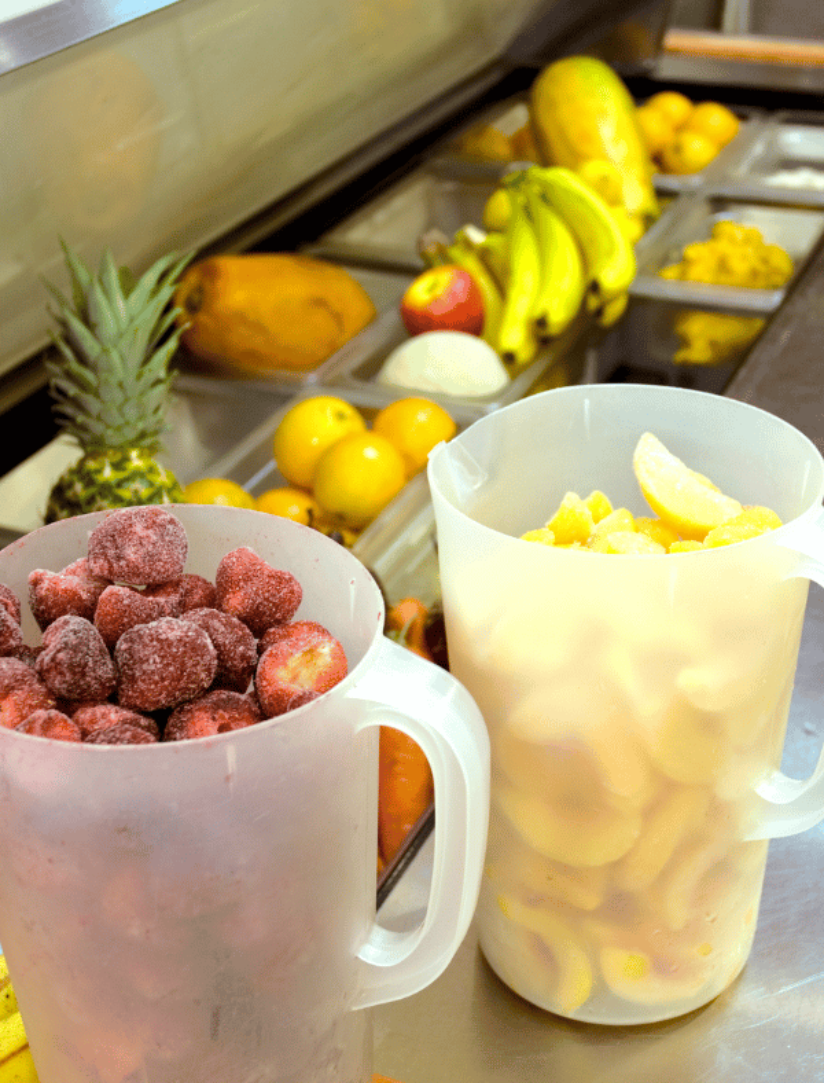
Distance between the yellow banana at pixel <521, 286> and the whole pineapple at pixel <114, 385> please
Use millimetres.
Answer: Approximately 514mm
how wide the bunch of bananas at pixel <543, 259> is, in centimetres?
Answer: Approximately 19.1cm
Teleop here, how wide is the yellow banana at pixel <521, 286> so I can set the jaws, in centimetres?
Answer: Approximately 3.2cm
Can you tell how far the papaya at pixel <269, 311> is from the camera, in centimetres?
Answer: Approximately 173.6cm
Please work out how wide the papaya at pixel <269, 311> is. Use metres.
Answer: Approximately 0.119m
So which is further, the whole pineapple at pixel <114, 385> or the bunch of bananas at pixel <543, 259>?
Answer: The bunch of bananas
